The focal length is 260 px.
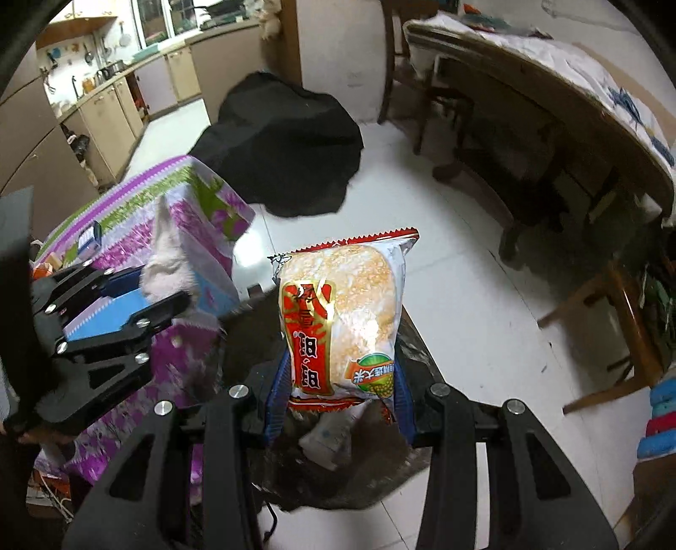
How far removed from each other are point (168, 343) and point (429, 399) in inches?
10.19

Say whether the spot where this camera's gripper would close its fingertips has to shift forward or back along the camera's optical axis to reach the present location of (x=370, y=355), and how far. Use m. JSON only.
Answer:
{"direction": "back", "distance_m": 0.033}

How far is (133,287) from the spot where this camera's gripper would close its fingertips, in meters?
0.17

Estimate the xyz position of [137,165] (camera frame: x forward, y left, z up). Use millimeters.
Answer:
(1446, 1614, 905)

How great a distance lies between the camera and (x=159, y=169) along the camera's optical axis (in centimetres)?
40.1

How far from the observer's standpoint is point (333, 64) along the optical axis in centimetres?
106.0

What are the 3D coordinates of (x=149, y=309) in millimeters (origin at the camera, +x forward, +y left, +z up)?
(134, 123, -20)

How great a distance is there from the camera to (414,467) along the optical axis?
0.19 m

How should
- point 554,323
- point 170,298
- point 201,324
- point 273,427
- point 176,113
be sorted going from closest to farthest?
1. point 273,427
2. point 170,298
3. point 201,324
4. point 554,323
5. point 176,113

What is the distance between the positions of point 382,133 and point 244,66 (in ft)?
3.13

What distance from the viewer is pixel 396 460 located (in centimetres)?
20.3

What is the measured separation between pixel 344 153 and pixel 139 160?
1.74 metres

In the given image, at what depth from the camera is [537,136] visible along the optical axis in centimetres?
45.0

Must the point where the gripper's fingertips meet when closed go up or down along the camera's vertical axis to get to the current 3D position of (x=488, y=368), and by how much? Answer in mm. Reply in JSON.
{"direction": "down", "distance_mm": 240}

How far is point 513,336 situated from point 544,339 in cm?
15.8

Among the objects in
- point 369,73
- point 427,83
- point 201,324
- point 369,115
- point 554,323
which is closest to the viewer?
point 201,324

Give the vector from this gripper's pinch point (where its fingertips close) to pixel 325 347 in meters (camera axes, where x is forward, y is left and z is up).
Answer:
(-0.029, 0.007, 0.010)

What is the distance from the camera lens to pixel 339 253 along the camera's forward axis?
0.384 feet

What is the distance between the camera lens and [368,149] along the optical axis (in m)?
1.27

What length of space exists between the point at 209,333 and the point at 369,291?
0.27 meters

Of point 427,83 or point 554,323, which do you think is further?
point 427,83

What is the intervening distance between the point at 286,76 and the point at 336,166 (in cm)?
71.0

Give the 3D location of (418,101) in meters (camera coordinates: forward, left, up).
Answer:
(1.391, -0.519, 1.185)

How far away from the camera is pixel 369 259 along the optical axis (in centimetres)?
11.2

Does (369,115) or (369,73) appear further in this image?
(369,115)

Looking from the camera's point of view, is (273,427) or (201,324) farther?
(201,324)

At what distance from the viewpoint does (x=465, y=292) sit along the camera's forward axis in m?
0.82
